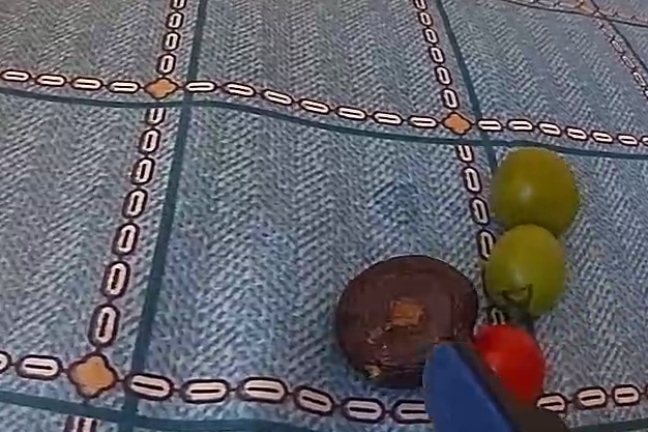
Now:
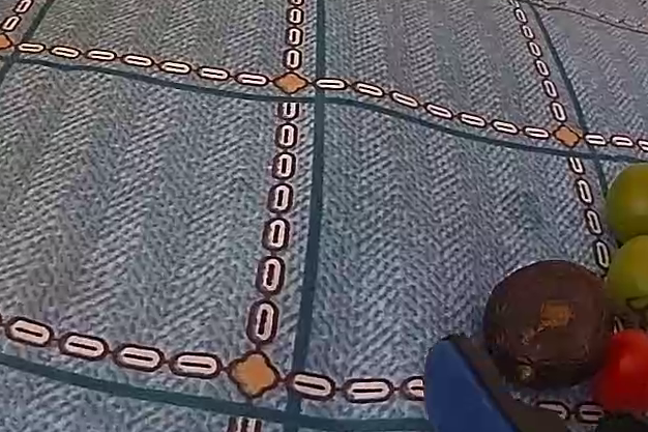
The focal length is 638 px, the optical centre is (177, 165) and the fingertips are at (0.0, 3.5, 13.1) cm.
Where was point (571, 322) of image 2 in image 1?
[422, 320]
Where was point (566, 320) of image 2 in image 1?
[417, 318]
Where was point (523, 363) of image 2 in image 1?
[370, 362]
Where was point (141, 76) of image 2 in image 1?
[17, 90]
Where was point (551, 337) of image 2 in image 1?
[401, 335]
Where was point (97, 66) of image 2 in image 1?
out of view
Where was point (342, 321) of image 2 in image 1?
[185, 323]
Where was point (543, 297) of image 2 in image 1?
[393, 295]
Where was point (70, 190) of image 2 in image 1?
out of view
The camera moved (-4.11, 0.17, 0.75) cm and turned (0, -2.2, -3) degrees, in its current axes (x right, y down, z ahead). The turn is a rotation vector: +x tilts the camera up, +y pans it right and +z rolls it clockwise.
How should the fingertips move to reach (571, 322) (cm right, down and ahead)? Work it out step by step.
In image 1: (422, 320)
Lens distortion: too large to triangulate
Depth ≈ 15.3 cm
Right of the camera ≈ 11.2 cm
Down from the camera ≈ 4.5 cm
From the fingertips = (right, down, depth) - fingertips = (11.2, 4.5, 15.3) - (0.0, 3.5, 13.1) = (11.2, 1.0, 2.2) cm
Is that point where the fingertips would close? no
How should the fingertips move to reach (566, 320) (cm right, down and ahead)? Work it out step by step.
In image 1: (417, 318)
Lens distortion: too large to triangulate
Depth ≈ 15.3 cm
Right of the camera ≈ 11.0 cm
Down from the camera ≈ 4.4 cm
From the fingertips = (right, down, depth) - fingertips = (11.0, 4.4, 15.3) - (0.0, 3.5, 13.1) = (11.0, 0.9, 2.2) cm
Is that point where the fingertips would close? no
